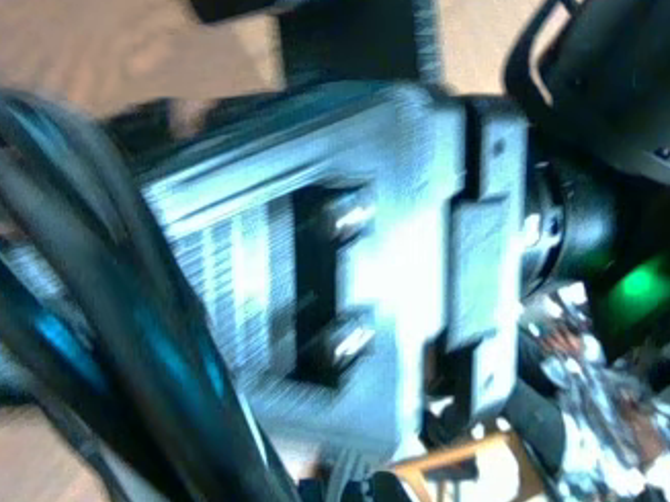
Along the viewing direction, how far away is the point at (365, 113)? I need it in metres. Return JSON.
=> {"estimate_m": 0.097}
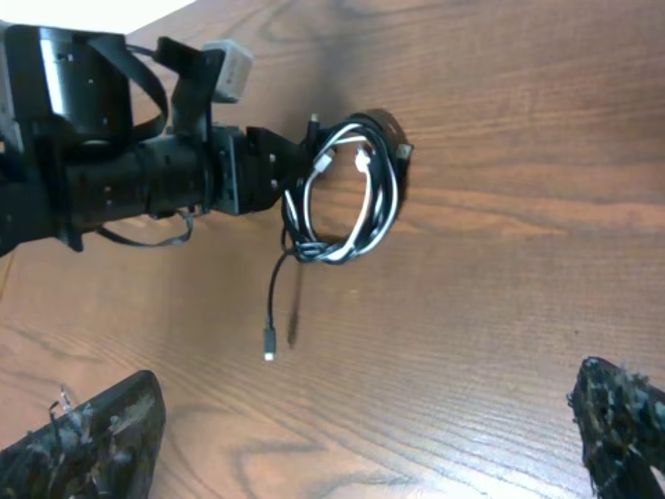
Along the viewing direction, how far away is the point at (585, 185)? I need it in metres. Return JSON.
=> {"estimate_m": 0.283}
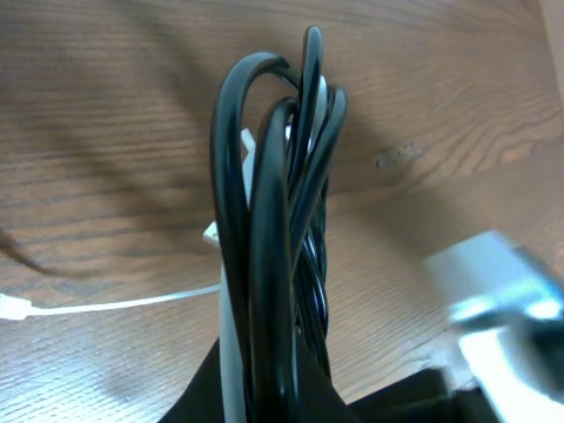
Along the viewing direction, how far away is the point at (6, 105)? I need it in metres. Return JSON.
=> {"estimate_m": 0.219}
